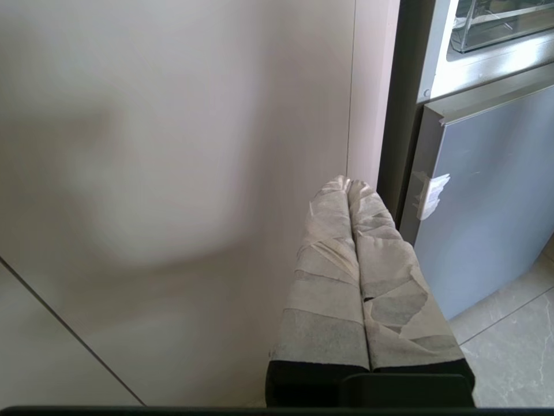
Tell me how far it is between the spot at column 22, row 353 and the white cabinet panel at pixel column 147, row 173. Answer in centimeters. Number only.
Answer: 32.0
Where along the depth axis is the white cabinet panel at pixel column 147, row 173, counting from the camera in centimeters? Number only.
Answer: 45.2
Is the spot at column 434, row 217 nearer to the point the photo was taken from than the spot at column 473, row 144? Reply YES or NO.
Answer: NO
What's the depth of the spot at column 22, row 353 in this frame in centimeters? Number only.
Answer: 54.6
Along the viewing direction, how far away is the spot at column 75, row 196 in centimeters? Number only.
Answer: 43.3
